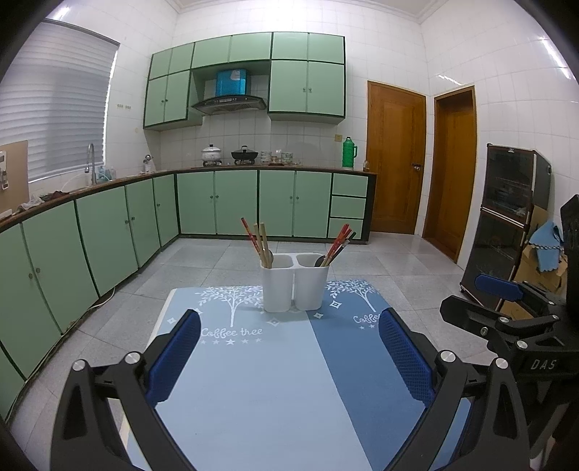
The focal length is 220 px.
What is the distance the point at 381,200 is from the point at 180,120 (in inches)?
104.88

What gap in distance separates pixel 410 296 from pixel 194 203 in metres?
2.239

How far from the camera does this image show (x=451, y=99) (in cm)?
172.6

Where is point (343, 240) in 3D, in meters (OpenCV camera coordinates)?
(0.110, -0.011, 0.444)

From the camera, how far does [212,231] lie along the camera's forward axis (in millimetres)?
2357

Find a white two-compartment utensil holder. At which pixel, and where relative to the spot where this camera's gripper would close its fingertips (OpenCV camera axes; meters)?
(299, 283), offset (0.022, 0.047, 0.360)

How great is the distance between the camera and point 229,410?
265 mm

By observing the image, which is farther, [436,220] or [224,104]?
[436,220]

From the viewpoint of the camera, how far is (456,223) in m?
2.102

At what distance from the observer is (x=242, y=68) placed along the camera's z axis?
1.893 meters

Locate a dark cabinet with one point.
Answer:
(507, 225)

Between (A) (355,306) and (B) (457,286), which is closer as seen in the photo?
(A) (355,306)

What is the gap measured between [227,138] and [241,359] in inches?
105.55

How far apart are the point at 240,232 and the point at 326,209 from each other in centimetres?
94.1

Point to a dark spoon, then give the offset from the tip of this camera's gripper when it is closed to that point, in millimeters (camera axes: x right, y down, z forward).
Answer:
(319,260), offset (72, -1, 389)

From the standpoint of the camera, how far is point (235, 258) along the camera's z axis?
6.379ft

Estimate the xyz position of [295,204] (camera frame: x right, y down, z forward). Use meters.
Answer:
(0.062, -0.424, 2.222)

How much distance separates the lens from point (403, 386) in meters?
0.301

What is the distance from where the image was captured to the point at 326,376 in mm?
340

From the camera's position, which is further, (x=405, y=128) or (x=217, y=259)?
(x=405, y=128)

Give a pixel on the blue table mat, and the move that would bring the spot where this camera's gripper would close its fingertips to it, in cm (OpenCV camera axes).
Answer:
[274,369], offset (-2.6, 18.6, 22.4)
